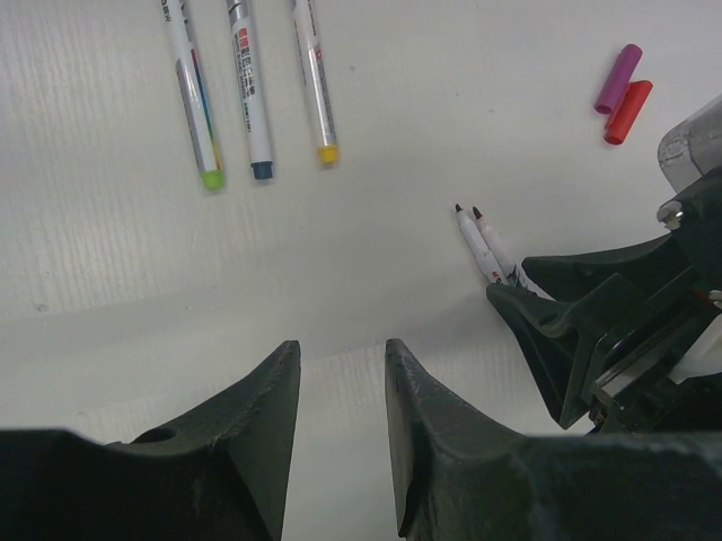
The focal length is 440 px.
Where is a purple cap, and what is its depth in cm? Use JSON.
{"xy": [613, 92], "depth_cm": 26.5}
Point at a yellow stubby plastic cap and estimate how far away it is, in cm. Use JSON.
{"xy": [327, 152], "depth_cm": 21.8}
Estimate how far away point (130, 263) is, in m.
0.204
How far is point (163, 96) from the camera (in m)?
0.200
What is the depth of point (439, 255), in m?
0.249
